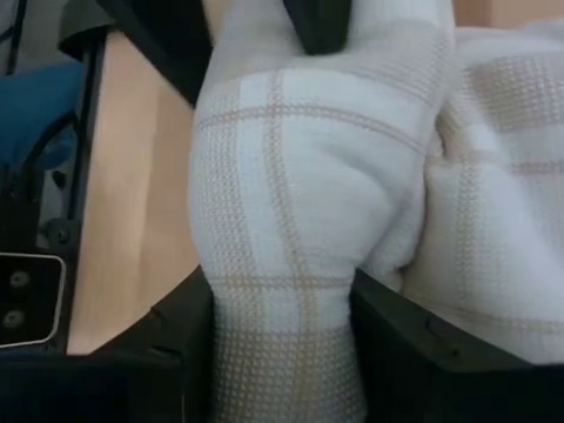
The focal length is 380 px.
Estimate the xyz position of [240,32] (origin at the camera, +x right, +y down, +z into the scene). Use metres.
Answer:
(-0.011, -0.047, 0.098)

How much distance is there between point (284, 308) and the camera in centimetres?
7.9

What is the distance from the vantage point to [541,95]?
104 mm

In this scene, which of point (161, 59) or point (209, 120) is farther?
point (161, 59)

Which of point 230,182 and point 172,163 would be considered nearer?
point 230,182

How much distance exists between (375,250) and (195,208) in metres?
0.047

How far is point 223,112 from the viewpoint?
0.087m

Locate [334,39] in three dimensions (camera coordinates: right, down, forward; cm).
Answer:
(1.2, -4.0, 9.1)

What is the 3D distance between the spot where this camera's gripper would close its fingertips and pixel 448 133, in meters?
0.062

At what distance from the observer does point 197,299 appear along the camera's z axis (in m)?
0.078

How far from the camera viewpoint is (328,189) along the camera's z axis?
0.084 meters

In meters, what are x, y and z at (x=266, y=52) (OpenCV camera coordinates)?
(-0.004, -0.039, 0.092)

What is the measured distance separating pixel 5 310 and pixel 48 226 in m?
0.046

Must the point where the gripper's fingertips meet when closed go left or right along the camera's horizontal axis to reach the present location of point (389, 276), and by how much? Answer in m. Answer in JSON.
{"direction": "right", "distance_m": 0.029}

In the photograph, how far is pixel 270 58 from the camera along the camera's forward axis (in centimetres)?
9.1

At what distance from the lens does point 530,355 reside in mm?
97

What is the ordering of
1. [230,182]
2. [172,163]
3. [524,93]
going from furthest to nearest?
[172,163] → [524,93] → [230,182]

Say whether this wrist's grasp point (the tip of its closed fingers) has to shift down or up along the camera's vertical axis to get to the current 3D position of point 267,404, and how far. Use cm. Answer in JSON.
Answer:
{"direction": "down", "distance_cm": 2.0}

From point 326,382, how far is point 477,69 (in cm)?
9.5

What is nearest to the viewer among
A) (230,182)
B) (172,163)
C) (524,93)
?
(230,182)

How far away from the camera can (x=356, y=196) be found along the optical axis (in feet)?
0.286

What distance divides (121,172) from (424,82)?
131 millimetres

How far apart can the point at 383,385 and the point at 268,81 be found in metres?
0.069

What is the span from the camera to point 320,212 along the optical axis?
8.3cm

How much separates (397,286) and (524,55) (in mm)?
71

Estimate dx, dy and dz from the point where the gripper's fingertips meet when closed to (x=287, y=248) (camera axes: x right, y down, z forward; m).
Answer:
(0.000, -0.011, -0.029)

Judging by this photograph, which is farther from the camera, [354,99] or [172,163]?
[172,163]
